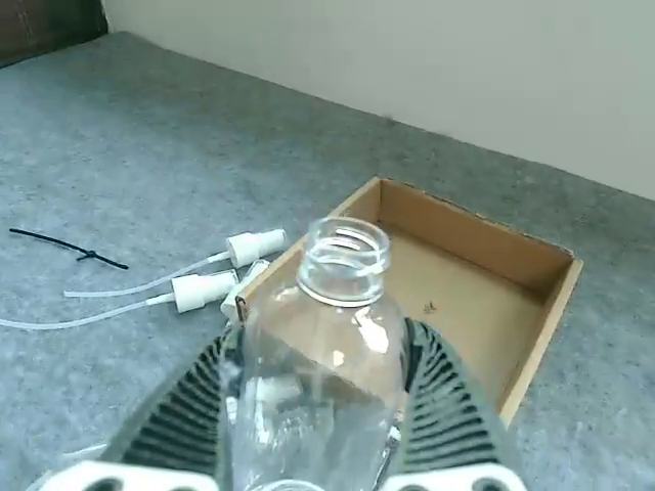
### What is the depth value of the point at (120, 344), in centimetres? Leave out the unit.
28.5

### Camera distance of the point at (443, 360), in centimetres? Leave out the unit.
10.5

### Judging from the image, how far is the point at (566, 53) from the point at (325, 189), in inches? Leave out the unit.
8.9

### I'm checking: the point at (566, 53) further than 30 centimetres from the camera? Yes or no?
yes

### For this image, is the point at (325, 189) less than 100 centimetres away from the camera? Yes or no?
yes

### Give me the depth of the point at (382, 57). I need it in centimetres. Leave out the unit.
47.0

